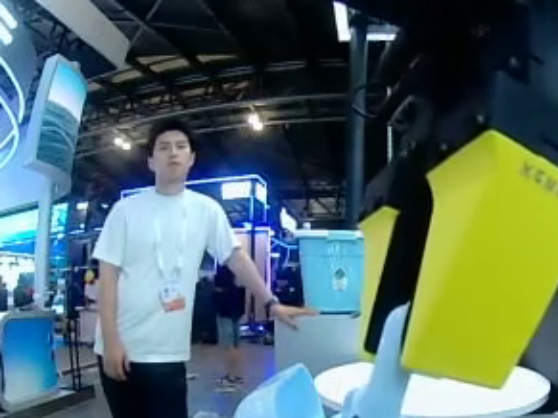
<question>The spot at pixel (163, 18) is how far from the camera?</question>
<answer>~494.7 centimetres</answer>
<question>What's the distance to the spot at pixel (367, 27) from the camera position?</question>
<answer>~295.8 centimetres</answer>
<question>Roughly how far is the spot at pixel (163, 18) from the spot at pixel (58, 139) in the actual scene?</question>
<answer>~275.9 centimetres</answer>
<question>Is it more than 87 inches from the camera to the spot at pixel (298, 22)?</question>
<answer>Yes</answer>
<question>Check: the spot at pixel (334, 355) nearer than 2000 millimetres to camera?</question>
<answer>Yes</answer>
